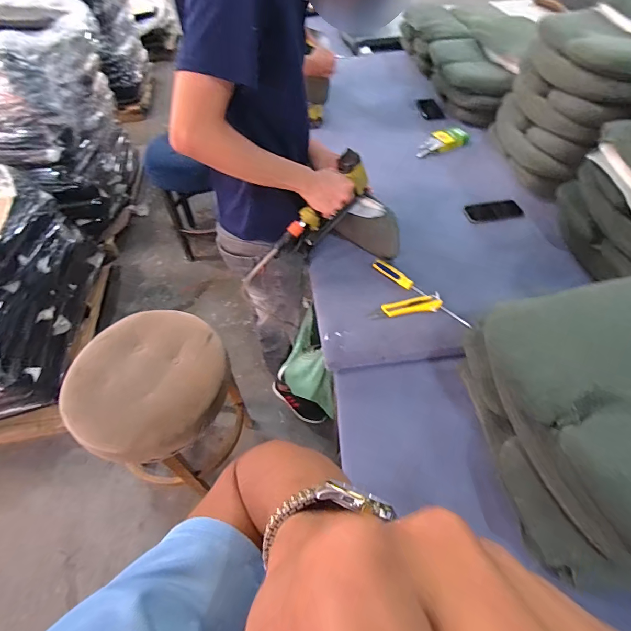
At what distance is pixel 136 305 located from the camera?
208.0cm

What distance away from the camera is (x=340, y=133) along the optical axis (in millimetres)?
1466

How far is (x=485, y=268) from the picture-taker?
3.103ft

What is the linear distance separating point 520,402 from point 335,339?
405 millimetres

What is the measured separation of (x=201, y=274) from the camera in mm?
2162

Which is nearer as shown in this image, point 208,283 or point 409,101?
point 409,101

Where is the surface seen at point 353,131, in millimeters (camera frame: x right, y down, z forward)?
(151, -722, 1486)

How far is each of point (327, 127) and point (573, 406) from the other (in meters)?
1.310

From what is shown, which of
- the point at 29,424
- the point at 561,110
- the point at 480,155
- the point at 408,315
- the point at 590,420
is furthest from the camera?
the point at 29,424

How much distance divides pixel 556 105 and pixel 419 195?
0.439 meters

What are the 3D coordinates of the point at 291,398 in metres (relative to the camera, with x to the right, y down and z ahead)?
(-0.100, 0.350, 1.597)

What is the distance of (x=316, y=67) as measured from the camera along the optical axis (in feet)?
4.865

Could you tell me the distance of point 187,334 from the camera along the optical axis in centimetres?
114.8

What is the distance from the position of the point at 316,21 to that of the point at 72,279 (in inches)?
71.52

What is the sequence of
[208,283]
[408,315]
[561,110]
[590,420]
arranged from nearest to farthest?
[590,420], [408,315], [561,110], [208,283]

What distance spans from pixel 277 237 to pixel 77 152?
69.75 inches

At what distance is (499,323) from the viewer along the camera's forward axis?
61.5 centimetres

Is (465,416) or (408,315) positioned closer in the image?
(465,416)

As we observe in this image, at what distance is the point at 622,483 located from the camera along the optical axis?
466mm

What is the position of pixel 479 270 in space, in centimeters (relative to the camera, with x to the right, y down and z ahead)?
(40.8, -11.2, 94.5)

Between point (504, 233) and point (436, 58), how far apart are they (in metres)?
0.932

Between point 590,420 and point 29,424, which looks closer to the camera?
point 590,420

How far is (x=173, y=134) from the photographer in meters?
0.606
